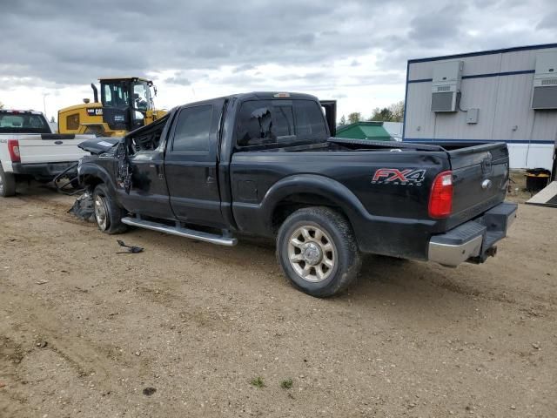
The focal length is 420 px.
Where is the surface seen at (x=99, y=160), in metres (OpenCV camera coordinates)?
(-2.63, -0.71, 6.17)

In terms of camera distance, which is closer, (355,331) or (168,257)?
(355,331)

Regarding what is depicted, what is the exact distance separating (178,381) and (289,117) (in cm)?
322

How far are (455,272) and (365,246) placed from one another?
164 cm

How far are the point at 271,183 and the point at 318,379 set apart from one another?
1.91 m

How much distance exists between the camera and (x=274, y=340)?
10.8ft

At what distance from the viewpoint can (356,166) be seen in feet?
11.5

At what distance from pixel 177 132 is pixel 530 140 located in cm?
1228

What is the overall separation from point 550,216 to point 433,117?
8.65 m

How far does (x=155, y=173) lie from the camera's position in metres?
5.23

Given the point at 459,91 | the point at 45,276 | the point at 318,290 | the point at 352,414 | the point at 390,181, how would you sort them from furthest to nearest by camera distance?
the point at 459,91
the point at 45,276
the point at 318,290
the point at 390,181
the point at 352,414

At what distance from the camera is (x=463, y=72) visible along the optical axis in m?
14.0

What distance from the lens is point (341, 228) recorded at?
3695mm

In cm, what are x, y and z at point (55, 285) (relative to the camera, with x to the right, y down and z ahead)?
(-233, 79, 438)

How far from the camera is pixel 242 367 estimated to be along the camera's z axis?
9.61 ft

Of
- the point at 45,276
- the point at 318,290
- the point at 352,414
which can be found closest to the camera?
the point at 352,414

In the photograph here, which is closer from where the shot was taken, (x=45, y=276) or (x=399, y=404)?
(x=399, y=404)

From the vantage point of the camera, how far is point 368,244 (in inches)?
141

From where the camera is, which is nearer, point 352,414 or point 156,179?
point 352,414

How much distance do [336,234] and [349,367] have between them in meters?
1.16

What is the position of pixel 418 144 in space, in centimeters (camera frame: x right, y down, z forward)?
(137, -64, 412)

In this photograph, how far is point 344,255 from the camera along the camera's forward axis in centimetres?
367

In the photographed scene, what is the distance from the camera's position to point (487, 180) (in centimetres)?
377
